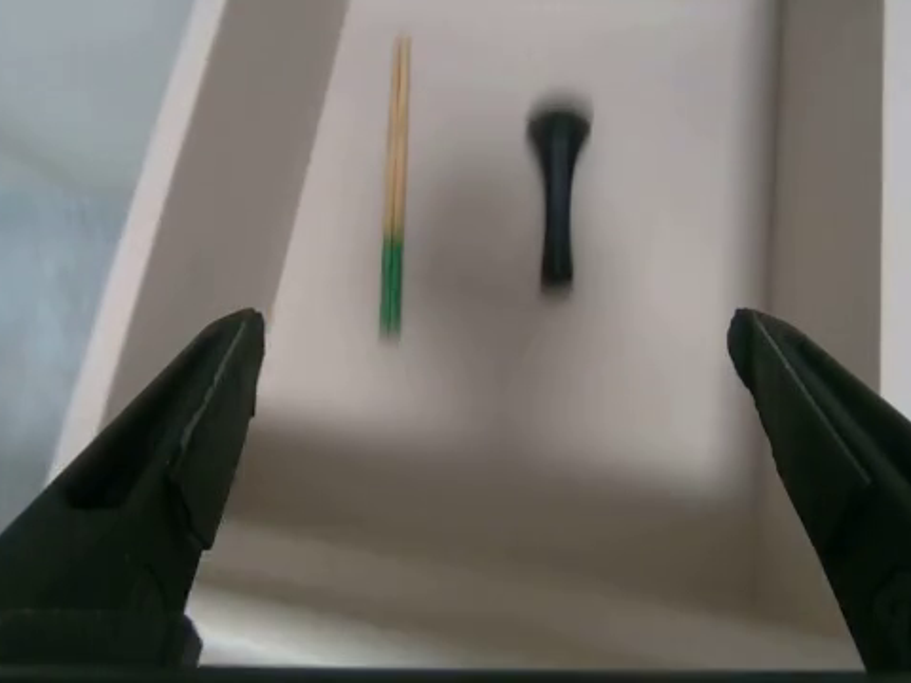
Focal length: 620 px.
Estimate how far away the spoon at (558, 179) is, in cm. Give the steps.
Real size ≈ 13.8 cm
Edges: (558, 103), (558, 287)
Apparent size = 287 - 103 = 184 px
Distance from the camera = focal length × real size / apparent size = 620 × 13.8 / 184 = 46.5 cm
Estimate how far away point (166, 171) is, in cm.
31.3
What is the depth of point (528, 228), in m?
0.450
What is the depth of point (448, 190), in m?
0.462
